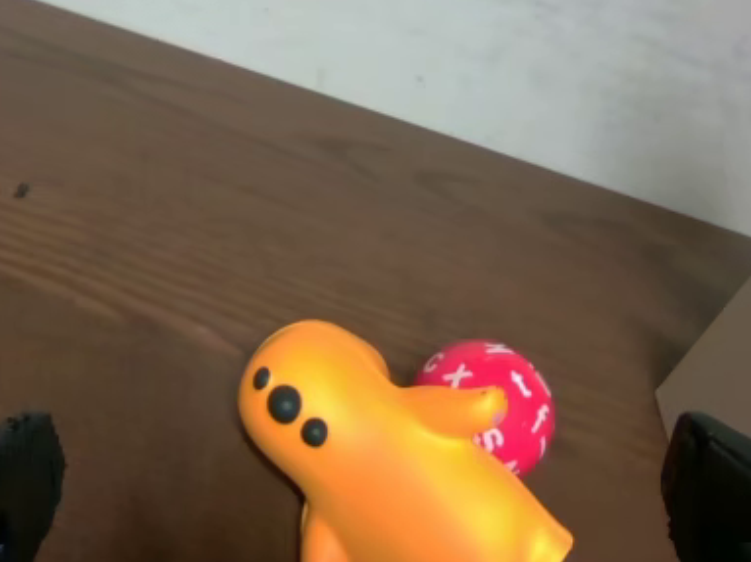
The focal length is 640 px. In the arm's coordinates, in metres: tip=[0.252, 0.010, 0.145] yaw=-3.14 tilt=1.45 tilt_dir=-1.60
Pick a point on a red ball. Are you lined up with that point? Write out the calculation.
Red ball: pixel (526, 421)
Going straight down, the gripper lands: below the picture
Error right in the picture ≈ 0.111 m
Error up in the picture ≈ 0.118 m
Picture right, in the arm's axes = (cos(yaw), sin(yaw)) = (cos(-3.14), sin(-3.14)) = (-1.000, -0.002)
Picture up, in the arm's axes = (-sin(yaw), cos(yaw)) = (0.002, -1.000)
Move = error right · picture right + error up · picture up = 0.111 · (-1.000, -0.002) + 0.118 · (0.002, -1.000) = (-0.111, -0.118) m
New position = tip + move = (0.252, 0.010) + (-0.111, -0.118) = (0.141, -0.108) m
Distance to move = √((-0.111)² + (-0.118)²) = 0.162 m
Lined up (within 0.02 m)? 0.162 ≥ 0.02, so no
